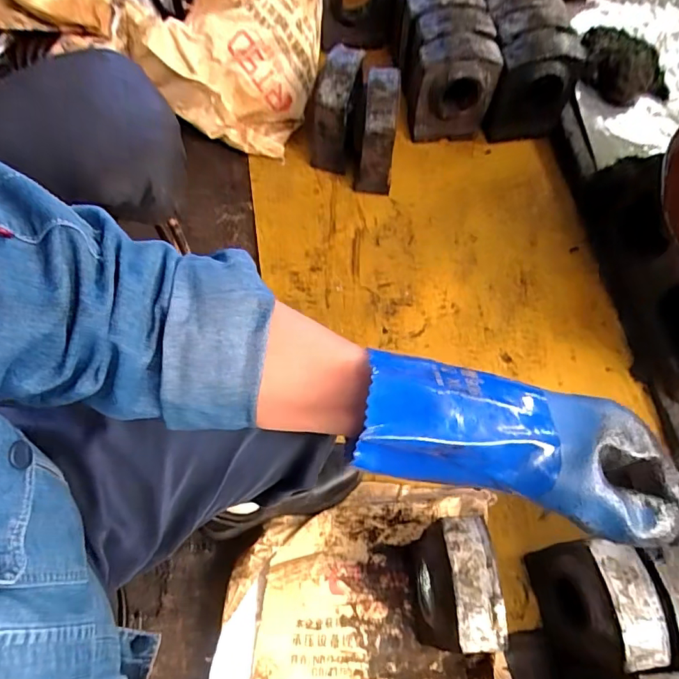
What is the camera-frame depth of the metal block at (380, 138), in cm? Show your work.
Edge pixels: (384, 67), (369, 194)
Real size parallel to the image plane ≈ 25.4 cm
Size in pixels = √((384 − 369)² + (194 − 67)²) = 128 px
Focal length ≈ 490 px
Depth = focal length × real size / size in pixels = 490 × 25.4 / 128 = 97.2 cm
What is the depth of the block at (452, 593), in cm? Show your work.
Edge pixels: (449, 517), (463, 654)
Real size parallel to the image plane ≈ 18.6 cm
Size in pixels = √((463 − 449)² + (654 − 517)²) = 138 px
Depth = focal length × real size / size in pixels = 490 × 18.6 / 138 = 66.0 cm
